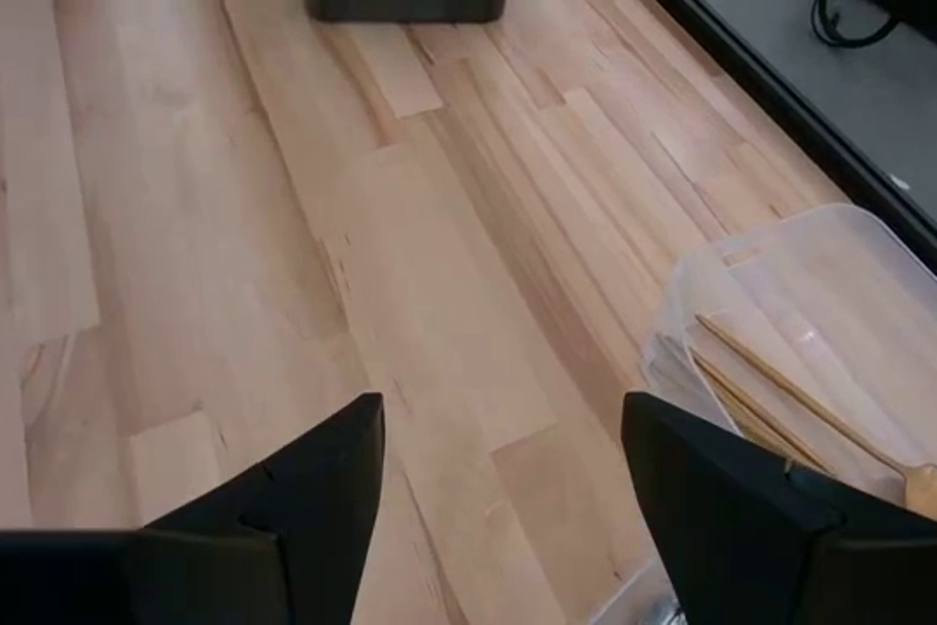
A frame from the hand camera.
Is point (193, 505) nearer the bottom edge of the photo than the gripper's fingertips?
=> yes
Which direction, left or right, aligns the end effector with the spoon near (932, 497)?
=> right
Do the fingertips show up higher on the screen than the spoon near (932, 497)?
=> yes
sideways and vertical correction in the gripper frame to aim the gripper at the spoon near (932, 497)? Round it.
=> right by 10 in, down by 6 in
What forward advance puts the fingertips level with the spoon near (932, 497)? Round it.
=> 6 in
